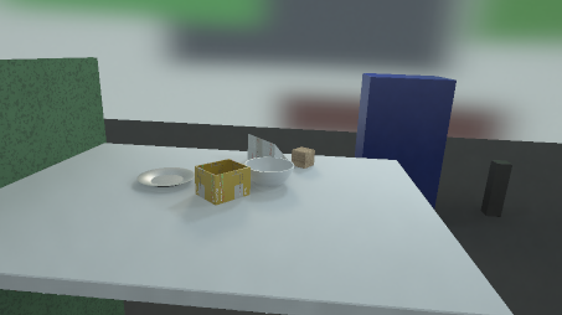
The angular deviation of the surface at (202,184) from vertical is 0°.
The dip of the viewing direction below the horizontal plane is 17°.
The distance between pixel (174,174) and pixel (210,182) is 0.218 metres.
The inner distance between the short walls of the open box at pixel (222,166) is 0.093 metres.
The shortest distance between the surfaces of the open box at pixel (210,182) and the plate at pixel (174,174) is 0.049 metres.
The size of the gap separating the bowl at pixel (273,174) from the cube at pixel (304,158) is 0.098 metres.
